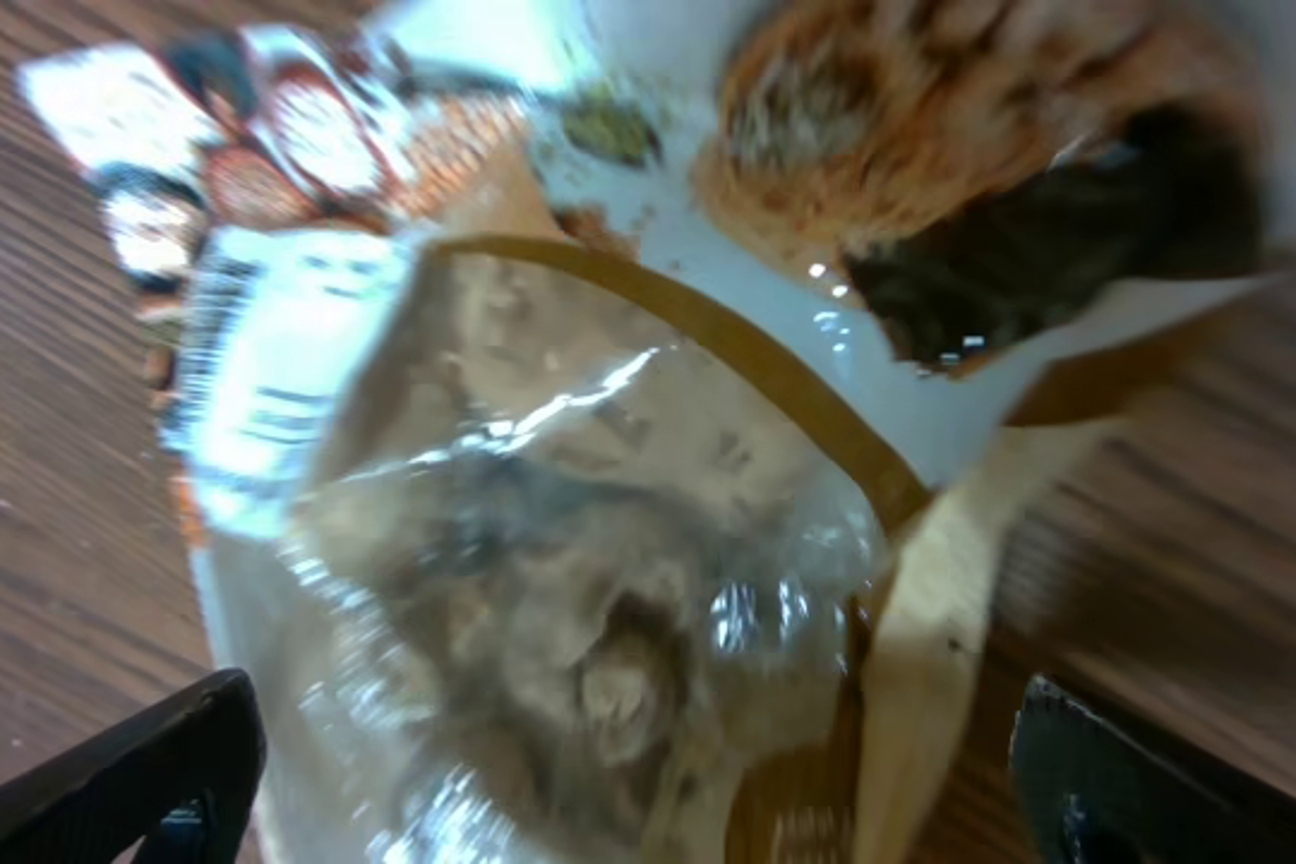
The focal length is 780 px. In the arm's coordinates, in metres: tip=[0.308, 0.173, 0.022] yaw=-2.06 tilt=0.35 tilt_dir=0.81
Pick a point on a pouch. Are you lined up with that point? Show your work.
Pouch: at (591, 529)
Spot straight below the gripper: (666, 648)
Gap right in the image ≈ -0.012 m
Gap up in the image ≈ 0.015 m
Image right, in the arm's axes = (cos(yaw), sin(yaw)) = (cos(-2.06), sin(-2.06)) = (-0.470, -0.883)
Image up, in the arm's axes = (-sin(yaw), cos(yaw)) = (0.883, -0.470)
Move = gap right × image right + gap up × image up = -0.012 × (-0.470, -0.883) + 0.015 × (0.883, -0.470) = (0.019, 0.004) m
New position = tip + move = (0.308, 0.173) + (0.019, 0.004) = (0.327, 0.177) m
Distance to move = √(0.019² + 0.004²) = 0.019 m
Lined up (within 0.02 m)? 0.019 < 0.02, so yes
